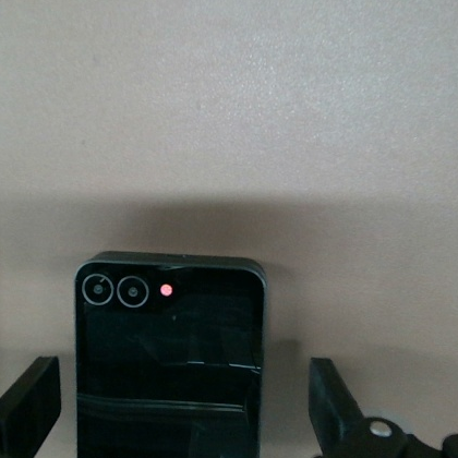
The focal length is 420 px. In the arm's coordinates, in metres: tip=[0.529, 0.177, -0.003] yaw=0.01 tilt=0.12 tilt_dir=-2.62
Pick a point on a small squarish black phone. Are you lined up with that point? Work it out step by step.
Small squarish black phone: pixel (169, 372)
Where the gripper would land: (185, 367)
Gap right in the image ≈ -0.004 m
Gap up in the image ≈ 0.002 m
Image right, in the arm's axes = (cos(yaw), sin(yaw)) = (cos(0.01), sin(0.01)) = (1.000, 0.010)
Image up, in the arm's axes = (-sin(yaw), cos(yaw)) = (-0.010, 1.000)
Move = gap right * image right + gap up * image up = -0.004 * (1.000, 0.010) + 0.002 * (-0.010, 1.000) = (-0.004, 0.002) m
Target = tip + move = (0.529, 0.177) + (-0.004, 0.002) = (0.525, 0.179) m
Distance to move = sqrt((-0.004)^2 + 0.002^2) = 0.004 m
Lined up (within 0.02 m)? 0.004 < 0.02, so yes
